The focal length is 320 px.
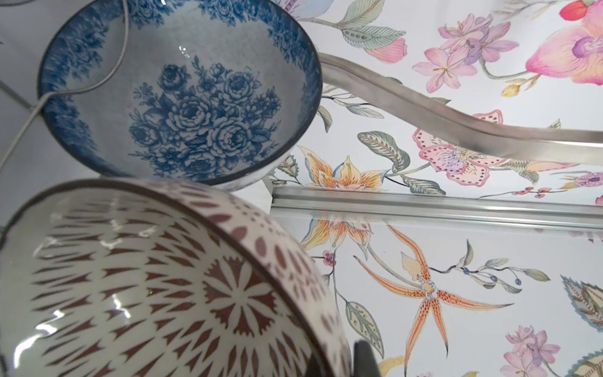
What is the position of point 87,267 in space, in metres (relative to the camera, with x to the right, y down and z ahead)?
(-0.072, 0.025, 0.118)

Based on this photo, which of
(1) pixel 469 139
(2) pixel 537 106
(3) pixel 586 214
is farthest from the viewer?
(3) pixel 586 214

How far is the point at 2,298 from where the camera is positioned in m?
0.107

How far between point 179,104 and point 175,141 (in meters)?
0.023

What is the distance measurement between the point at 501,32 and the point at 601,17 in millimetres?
82

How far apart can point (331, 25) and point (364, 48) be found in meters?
0.042

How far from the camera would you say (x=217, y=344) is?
0.135 m

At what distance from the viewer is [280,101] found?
7.33 inches

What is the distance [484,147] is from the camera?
180 millimetres

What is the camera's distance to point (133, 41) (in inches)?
6.95

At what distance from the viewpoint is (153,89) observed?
0.616 ft

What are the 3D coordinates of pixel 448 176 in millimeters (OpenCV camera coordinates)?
(239, -18, 487)

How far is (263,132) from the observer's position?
18.8 centimetres

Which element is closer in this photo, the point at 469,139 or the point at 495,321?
the point at 469,139

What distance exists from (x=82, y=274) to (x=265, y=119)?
0.365 ft

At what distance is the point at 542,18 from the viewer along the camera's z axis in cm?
25.8

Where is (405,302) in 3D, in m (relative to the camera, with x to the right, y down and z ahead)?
(0.172, 0.174, 0.507)

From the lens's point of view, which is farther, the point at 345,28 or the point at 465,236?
the point at 465,236

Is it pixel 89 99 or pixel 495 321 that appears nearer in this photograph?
pixel 89 99

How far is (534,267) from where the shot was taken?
0.488 meters

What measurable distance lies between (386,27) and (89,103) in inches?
10.13

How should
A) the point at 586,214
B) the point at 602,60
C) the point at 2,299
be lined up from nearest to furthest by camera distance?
the point at 2,299 → the point at 602,60 → the point at 586,214

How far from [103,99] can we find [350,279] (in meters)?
0.456
